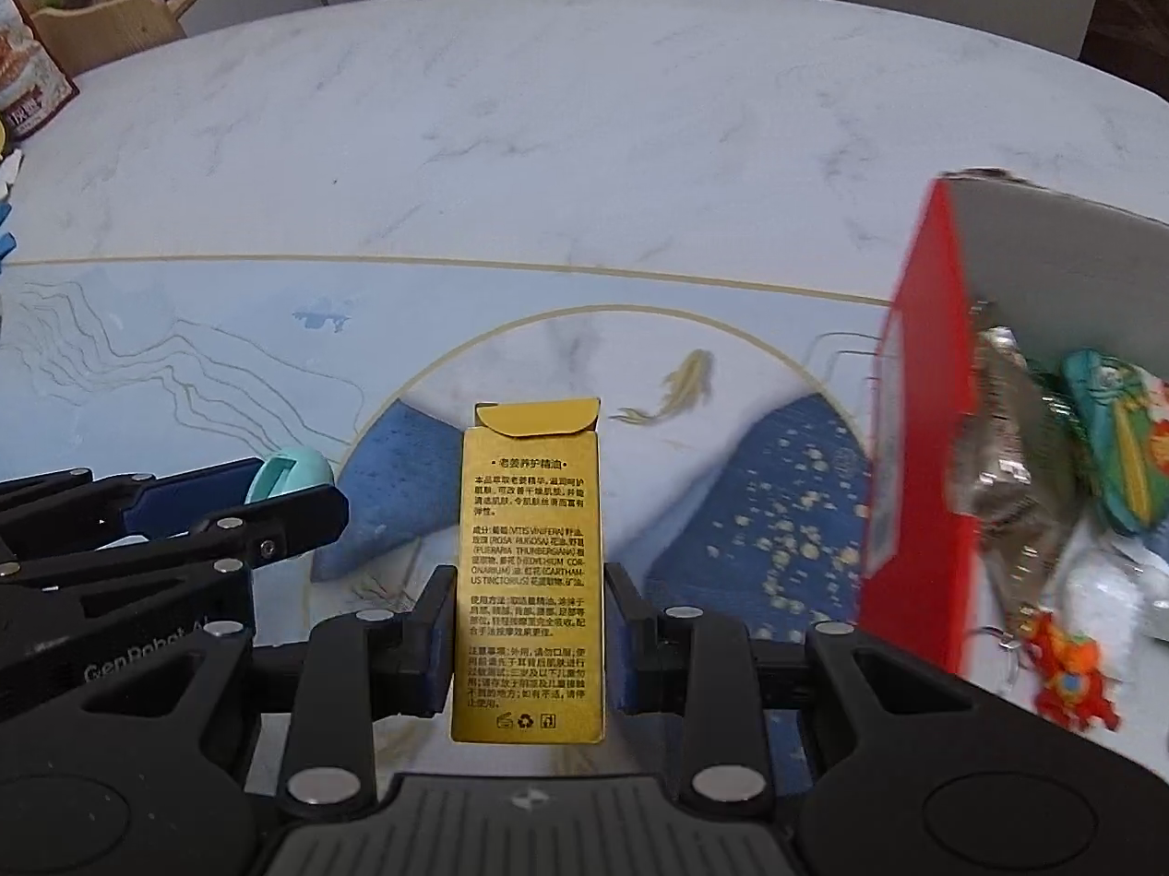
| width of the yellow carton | 0.027 metres |
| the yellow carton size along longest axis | 0.068 metres |
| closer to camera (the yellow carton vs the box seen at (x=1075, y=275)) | the yellow carton |
